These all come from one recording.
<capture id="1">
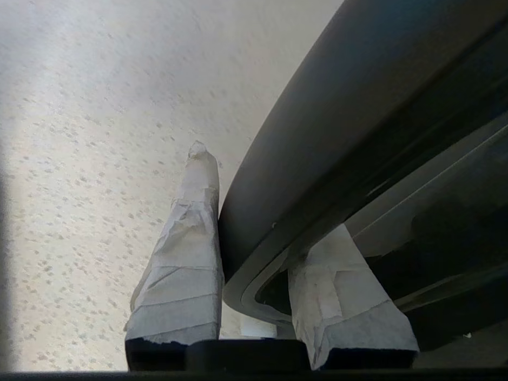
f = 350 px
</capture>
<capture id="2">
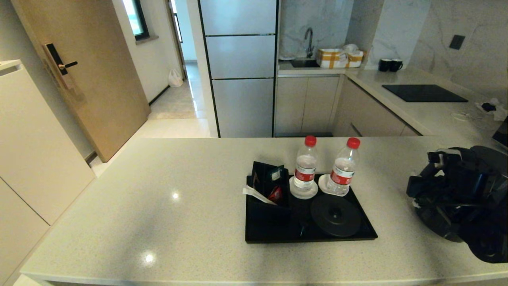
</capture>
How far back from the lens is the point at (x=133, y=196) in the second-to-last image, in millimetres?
around 248 mm
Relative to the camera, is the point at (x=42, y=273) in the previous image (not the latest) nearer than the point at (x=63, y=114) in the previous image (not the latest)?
yep
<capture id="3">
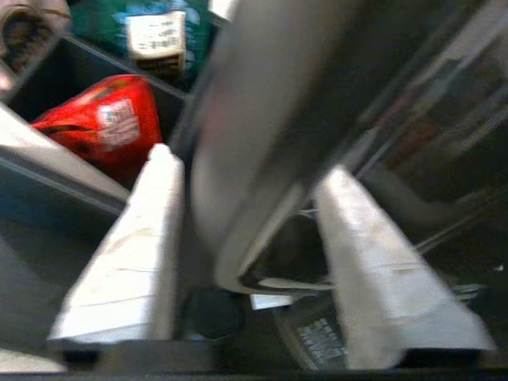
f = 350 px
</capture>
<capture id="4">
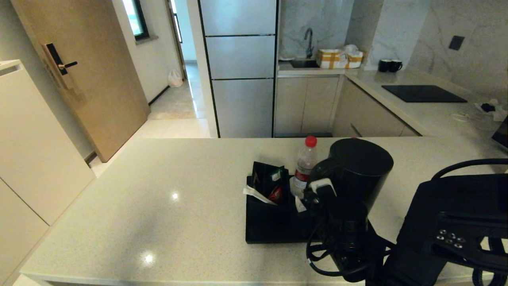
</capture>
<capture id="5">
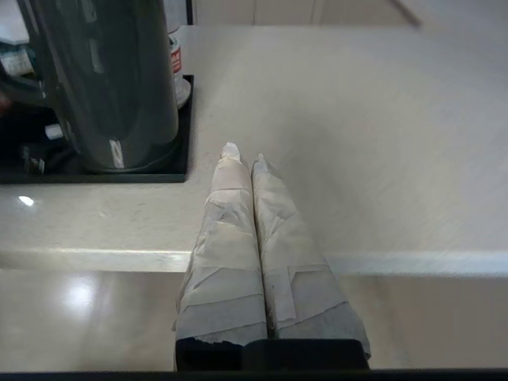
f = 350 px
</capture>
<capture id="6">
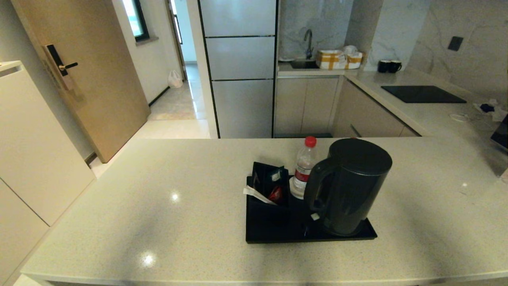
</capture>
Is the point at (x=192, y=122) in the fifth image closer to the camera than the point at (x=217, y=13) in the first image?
nope
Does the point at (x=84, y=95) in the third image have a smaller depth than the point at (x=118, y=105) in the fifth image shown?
yep
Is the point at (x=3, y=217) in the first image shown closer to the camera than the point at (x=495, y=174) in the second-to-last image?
yep
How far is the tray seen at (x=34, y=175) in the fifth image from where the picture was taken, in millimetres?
around 384 mm
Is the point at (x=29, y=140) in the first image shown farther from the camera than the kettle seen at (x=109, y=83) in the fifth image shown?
nope
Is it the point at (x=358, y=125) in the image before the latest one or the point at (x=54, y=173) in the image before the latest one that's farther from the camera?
the point at (x=358, y=125) in the image before the latest one
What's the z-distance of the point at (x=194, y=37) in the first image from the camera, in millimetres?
around 351 mm
